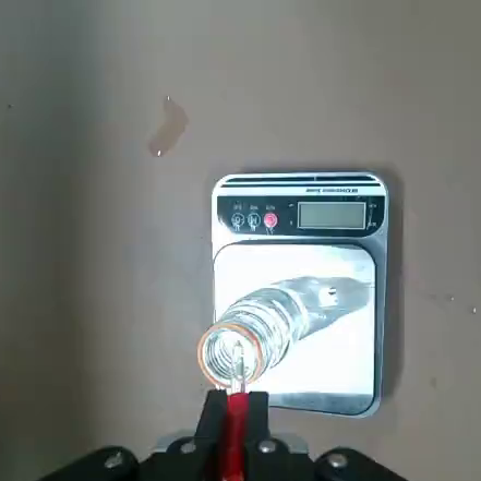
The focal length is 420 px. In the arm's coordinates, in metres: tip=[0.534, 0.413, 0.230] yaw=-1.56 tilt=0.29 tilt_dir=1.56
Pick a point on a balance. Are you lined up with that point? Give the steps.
Balance: at (333, 214)
Where the gripper would land: (322, 305)
Gap right in the image ≈ 0.007 m
Gap up in the image ≈ 0.074 m
Image right, in the arm's axes = (cos(yaw), sin(yaw)) = (cos(-1.56), sin(-1.56)) = (0.011, -1.000)
Image up, in the arm's axes = (-sin(yaw), cos(yaw)) = (1.000, 0.011)
Move = gap right × image right + gap up × image up = 0.007 × (0.011, -1.000) + 0.074 × (1.000, 0.011) = (0.074, -0.006) m
New position = tip + move = (0.534, 0.413) + (0.074, -0.006) = (0.608, 0.407) m
Length of the move = √(0.074² + (-0.006)²) = 0.074 m
Lined up (within 0.02 m)? 0.074 ≥ 0.02, so no
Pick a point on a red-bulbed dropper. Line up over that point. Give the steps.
Red-bulbed dropper: at (235, 431)
Where the gripper would land: (322, 305)
Gap right in the image ≈ 0.006 m (as if seen from straight overhead; perspective puts the point's pixel left of the landing spot)
Gap up in the image ≈ 0.005 m (as if seen from straight overhead; perspective puts the point's pixel below the landing spot)
Image right, in the arm's axes = (cos(yaw), sin(yaw)) = (cos(-1.56), sin(-1.56)) = (0.011, -1.000)
Image up, in the arm's axes = (-sin(yaw), cos(yaw)) = (1.000, 0.011)
Move = gap right × image right + gap up × image up = 0.006 × (0.011, -1.000) + 0.005 × (1.000, 0.011) = (0.005, -0.006) m
New position = tip + move = (0.534, 0.413) + (0.005, -0.006) = (0.539, 0.407) m
Length of the move = √(0.005² + (-0.006)²) = 0.008 m
Lined up before the move (within 0.02 m)? 0.008 < 0.02, so yes
